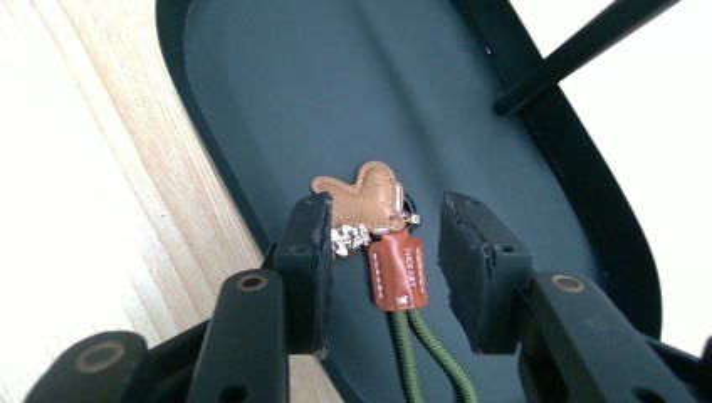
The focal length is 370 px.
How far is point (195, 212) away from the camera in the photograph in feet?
0.579

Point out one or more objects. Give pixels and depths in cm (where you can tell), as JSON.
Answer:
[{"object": "green cord", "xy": [444, 355]}, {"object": "brown leather tag", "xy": [398, 271], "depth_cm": 16.6}, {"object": "tan leather charm", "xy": [370, 193], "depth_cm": 17.1}]

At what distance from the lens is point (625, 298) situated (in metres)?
0.179

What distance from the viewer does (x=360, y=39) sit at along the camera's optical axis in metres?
0.194

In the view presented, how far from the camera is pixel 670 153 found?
203 millimetres

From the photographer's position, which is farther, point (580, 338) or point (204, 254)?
point (204, 254)

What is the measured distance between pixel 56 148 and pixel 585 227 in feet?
0.876

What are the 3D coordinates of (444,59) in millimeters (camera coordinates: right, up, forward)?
(48, 76, 196)

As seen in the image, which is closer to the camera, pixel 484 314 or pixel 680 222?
pixel 484 314

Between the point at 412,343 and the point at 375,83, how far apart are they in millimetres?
133

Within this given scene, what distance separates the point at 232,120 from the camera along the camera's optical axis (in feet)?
0.602

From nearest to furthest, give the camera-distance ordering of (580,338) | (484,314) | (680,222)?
1. (580,338)
2. (484,314)
3. (680,222)

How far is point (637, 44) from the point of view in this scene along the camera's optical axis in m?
0.209

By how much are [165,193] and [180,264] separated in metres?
0.035

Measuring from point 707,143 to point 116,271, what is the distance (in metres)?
0.320

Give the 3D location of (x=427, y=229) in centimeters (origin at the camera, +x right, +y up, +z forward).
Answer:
(3.6, -1.4, 18.5)

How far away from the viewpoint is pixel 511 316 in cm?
7.4

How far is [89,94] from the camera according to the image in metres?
0.179
